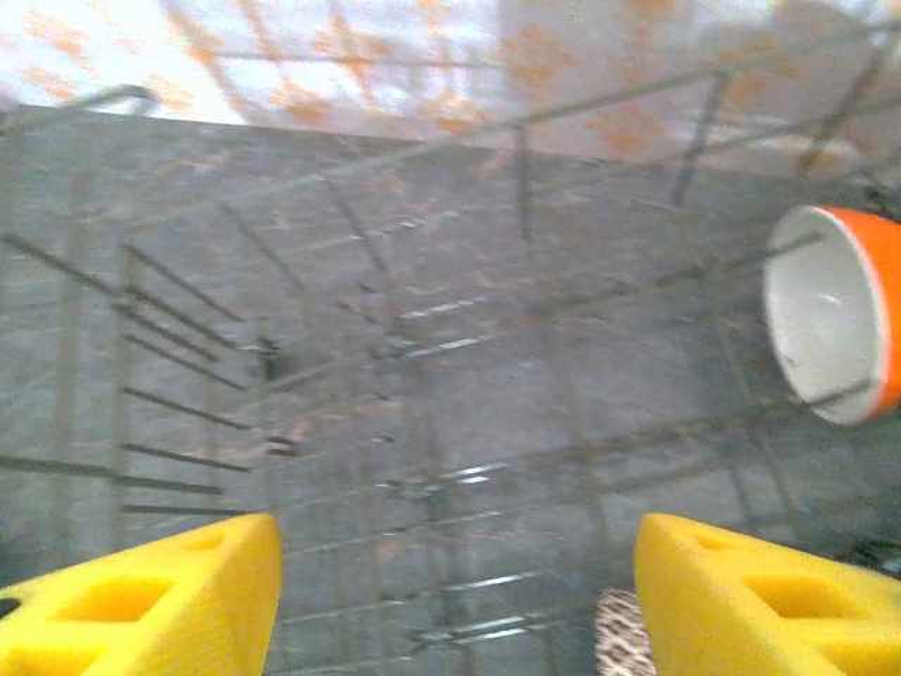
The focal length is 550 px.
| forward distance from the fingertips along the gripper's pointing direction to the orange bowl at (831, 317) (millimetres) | 221 |
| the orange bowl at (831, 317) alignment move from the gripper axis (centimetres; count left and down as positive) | -22, 6 |
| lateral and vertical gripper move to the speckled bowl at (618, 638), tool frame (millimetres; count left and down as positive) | -72, 156 |
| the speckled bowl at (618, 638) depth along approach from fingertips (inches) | 4 |
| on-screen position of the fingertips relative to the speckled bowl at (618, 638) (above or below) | above |
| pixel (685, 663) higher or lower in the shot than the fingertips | lower |
